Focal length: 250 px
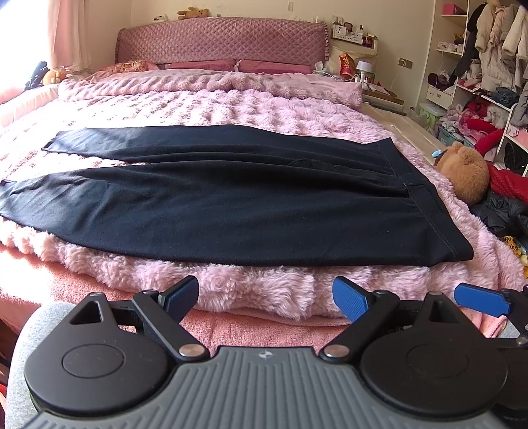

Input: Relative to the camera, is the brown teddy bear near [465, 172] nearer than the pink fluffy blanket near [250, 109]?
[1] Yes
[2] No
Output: 1
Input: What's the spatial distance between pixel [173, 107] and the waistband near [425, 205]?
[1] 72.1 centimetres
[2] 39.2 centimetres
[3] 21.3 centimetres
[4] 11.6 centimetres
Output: 1
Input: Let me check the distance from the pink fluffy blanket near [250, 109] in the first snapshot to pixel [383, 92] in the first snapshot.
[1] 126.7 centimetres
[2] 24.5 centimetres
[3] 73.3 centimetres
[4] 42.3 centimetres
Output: 1
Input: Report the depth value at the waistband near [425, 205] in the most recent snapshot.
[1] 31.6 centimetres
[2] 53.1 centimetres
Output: 1
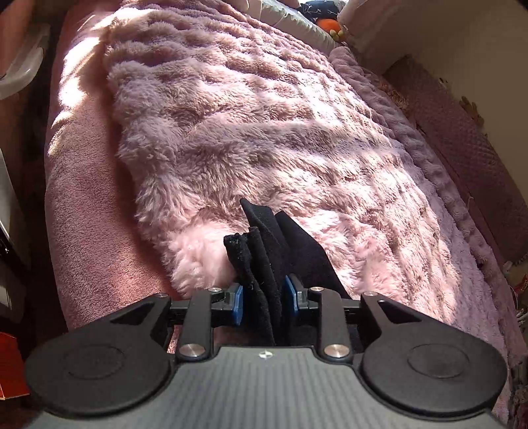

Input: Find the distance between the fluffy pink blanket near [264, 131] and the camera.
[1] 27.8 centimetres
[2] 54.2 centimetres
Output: 1
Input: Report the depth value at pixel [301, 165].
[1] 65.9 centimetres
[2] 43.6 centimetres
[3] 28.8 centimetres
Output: 3
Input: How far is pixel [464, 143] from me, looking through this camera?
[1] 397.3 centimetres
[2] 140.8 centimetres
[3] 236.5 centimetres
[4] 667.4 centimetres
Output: 2
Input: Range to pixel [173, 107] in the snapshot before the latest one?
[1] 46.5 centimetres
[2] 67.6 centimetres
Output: 2
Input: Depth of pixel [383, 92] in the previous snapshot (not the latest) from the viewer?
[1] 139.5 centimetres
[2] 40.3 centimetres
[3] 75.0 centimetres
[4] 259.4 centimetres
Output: 1
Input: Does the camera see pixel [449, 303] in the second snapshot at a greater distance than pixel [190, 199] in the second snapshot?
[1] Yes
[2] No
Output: 1
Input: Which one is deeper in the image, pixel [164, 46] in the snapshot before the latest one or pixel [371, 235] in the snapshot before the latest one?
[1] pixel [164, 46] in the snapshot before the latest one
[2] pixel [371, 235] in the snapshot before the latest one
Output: 1
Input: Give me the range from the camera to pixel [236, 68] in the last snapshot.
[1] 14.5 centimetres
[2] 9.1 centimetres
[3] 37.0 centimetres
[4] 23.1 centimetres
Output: 3
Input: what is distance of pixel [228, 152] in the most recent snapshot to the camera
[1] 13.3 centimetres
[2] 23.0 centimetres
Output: 2
